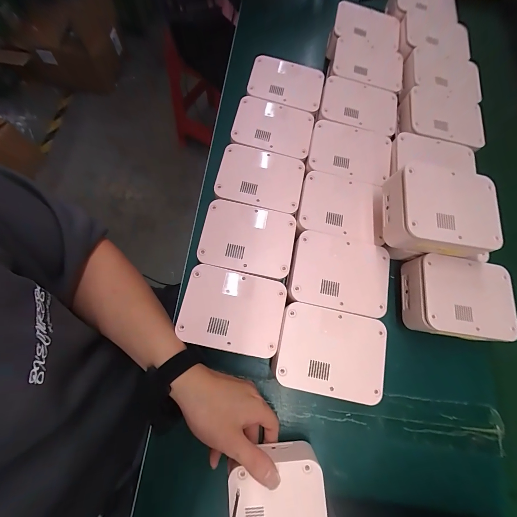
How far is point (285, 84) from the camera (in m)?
0.44
